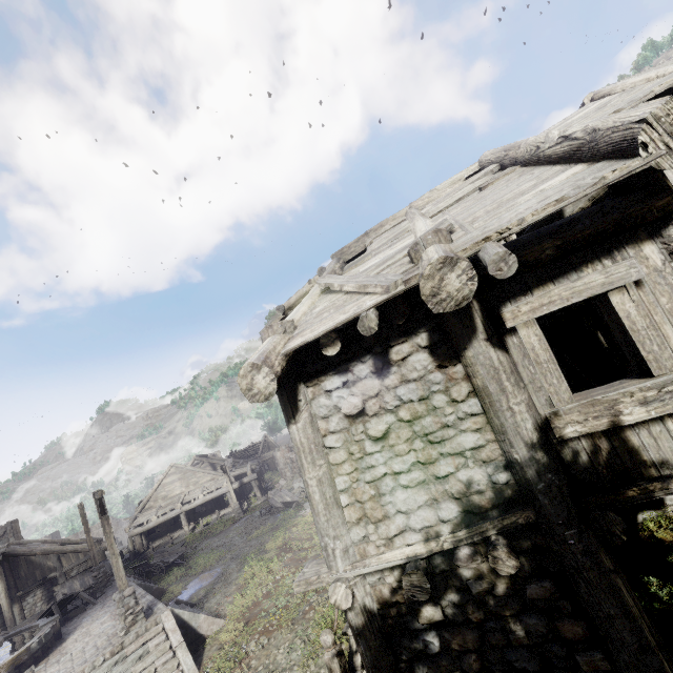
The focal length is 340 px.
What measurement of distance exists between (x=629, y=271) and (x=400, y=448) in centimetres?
313

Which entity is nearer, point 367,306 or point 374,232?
point 367,306

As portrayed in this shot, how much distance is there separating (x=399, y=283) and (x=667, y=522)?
782 cm

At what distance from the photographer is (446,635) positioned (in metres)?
3.86

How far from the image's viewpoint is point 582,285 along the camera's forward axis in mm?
3600

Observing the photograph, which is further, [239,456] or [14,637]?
[239,456]

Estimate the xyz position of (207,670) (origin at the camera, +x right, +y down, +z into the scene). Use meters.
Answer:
(-3.84, 9.95, 10.02)

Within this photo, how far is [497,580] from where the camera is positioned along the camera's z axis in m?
3.70

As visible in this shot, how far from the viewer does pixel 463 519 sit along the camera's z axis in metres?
3.88

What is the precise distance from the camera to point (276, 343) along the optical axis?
15.3 feet

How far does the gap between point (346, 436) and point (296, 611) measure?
10263mm

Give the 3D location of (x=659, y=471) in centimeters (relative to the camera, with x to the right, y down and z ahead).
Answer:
(322, 134, 335)

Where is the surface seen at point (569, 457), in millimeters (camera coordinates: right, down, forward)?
(2517, 1313, 3637)

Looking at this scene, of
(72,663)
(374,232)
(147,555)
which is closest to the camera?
(374,232)

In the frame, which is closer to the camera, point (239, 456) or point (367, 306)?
point (367, 306)

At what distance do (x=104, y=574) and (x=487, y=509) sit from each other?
23.8 metres

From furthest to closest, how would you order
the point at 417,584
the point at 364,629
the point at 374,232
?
the point at 374,232 > the point at 364,629 > the point at 417,584

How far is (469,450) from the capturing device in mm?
3918

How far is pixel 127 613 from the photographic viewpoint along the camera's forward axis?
11469 millimetres

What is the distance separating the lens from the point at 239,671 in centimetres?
931

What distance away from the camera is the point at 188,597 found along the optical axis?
16.4m

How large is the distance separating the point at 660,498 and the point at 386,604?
6664 mm

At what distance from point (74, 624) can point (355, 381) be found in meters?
19.7
